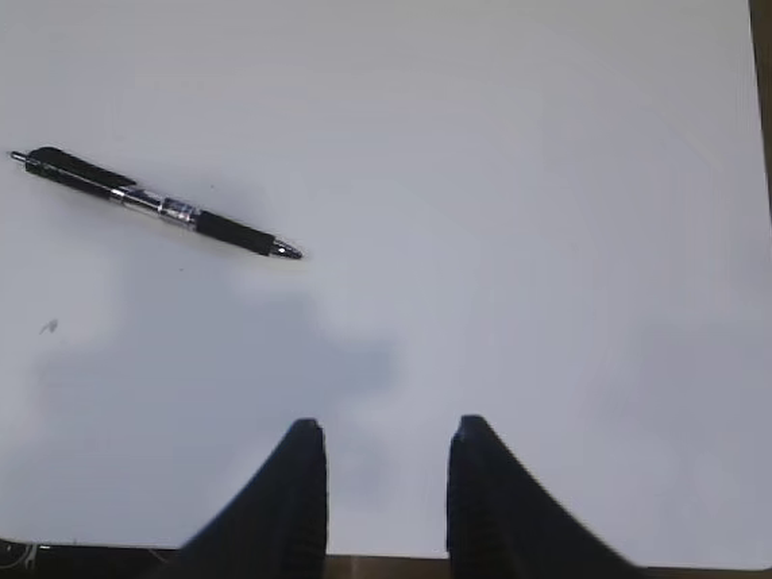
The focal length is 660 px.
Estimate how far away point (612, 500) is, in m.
0.34
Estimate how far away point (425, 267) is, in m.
0.35
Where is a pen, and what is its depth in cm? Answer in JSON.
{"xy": [47, 162], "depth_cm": 32.2}
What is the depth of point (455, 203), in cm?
36.5
